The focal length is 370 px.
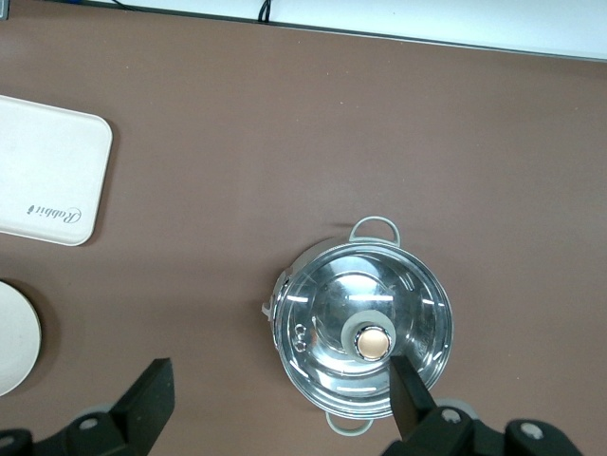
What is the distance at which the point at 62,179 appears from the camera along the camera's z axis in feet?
1.99

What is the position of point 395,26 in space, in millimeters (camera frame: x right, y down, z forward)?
(153, -348, 624)

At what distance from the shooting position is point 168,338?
2.028 ft

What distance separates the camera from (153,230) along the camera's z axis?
61.5cm

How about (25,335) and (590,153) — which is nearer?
(25,335)

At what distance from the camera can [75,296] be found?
61.1 cm

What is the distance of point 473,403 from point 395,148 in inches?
18.31

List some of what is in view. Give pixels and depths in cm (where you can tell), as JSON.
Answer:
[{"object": "glass lid", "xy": [365, 328]}, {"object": "round cream plate", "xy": [15, 337], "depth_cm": 60.2}]

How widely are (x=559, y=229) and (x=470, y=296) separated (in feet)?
0.65

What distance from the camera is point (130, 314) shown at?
2.019ft

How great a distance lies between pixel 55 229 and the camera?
1.985 feet

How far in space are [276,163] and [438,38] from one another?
354 millimetres

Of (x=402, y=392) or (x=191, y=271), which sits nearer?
(x=402, y=392)

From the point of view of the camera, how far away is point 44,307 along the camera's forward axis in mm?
610

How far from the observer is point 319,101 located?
62.3 centimetres

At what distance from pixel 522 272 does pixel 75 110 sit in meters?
0.81

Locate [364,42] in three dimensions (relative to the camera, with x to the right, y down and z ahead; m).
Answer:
(0.101, -0.321, 0.626)
